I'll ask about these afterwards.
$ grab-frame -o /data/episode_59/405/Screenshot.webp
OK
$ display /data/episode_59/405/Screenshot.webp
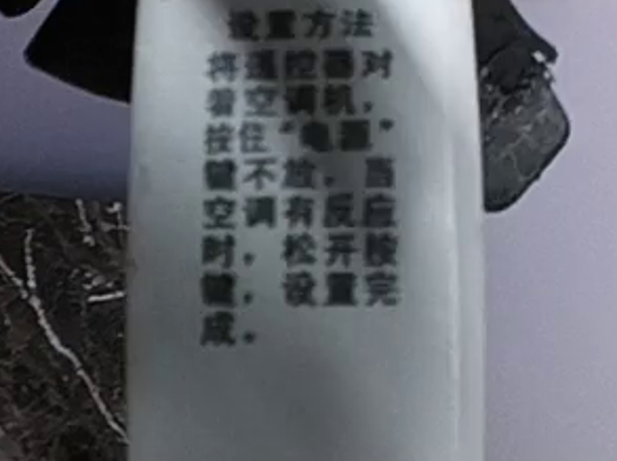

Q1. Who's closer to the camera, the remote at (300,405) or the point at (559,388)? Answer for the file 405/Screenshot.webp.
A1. It's the remote at (300,405).

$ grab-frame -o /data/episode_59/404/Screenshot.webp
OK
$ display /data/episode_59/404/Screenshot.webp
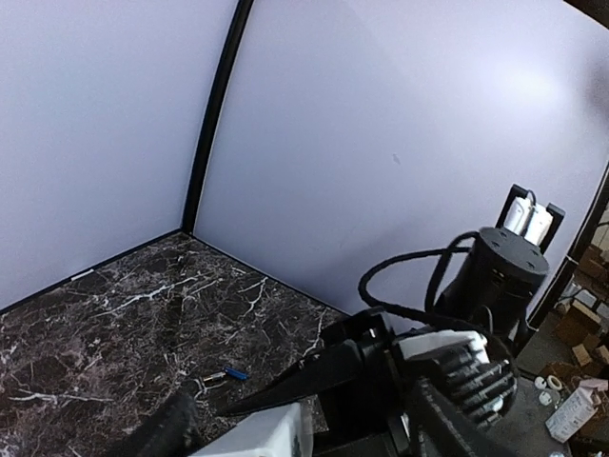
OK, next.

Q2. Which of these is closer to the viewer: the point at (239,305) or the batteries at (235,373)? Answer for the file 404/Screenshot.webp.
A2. It's the batteries at (235,373).

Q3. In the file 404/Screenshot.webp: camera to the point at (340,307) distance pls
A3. Roughly 887 mm.

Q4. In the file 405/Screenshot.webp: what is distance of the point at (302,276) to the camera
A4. It's about 66 mm away.

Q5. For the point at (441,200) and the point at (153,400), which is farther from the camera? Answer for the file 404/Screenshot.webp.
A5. That's the point at (441,200).

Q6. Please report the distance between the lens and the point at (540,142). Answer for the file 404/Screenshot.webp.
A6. Its depth is about 581 mm.

